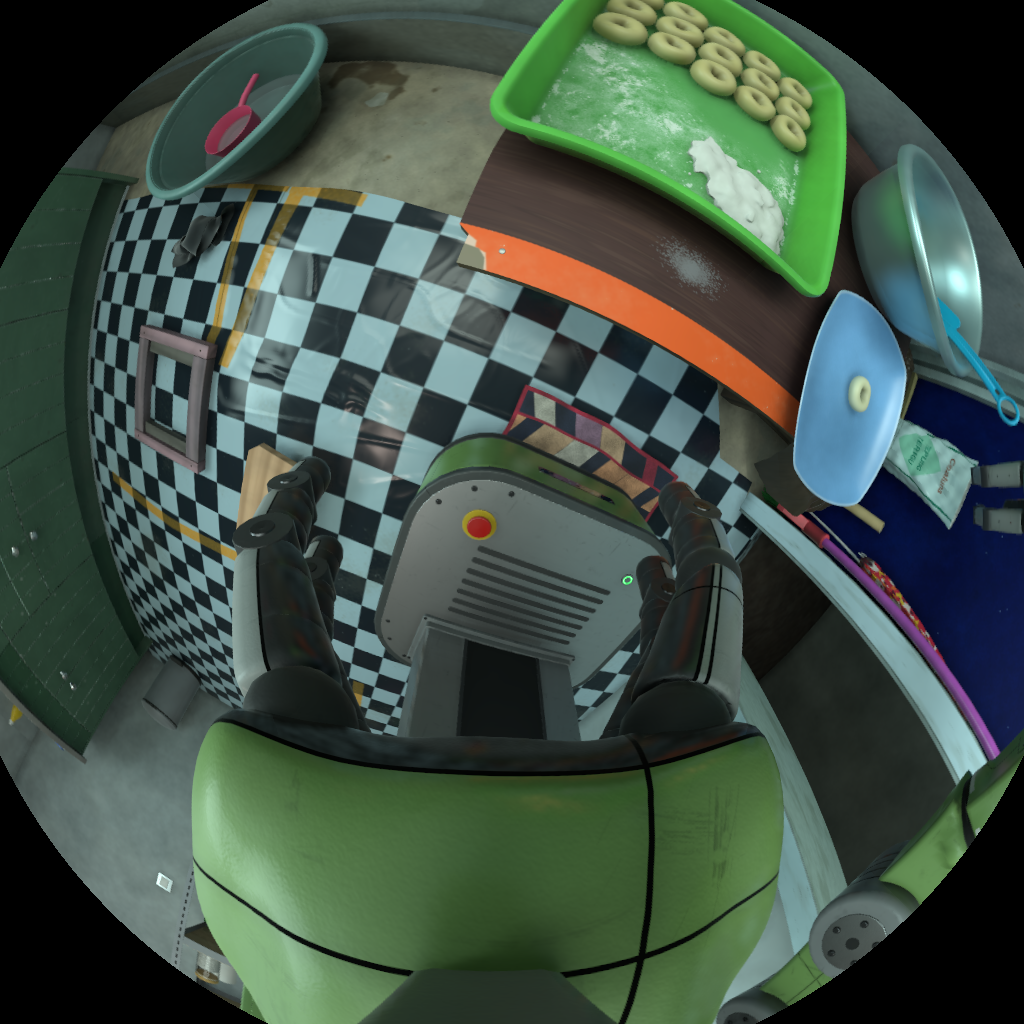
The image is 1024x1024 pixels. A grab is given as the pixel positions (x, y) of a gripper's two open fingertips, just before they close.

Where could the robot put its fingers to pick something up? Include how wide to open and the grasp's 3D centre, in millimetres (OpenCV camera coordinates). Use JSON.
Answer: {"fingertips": [[459, 525], [500, 526]], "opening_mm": 56, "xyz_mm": [-44, 20, 466]}

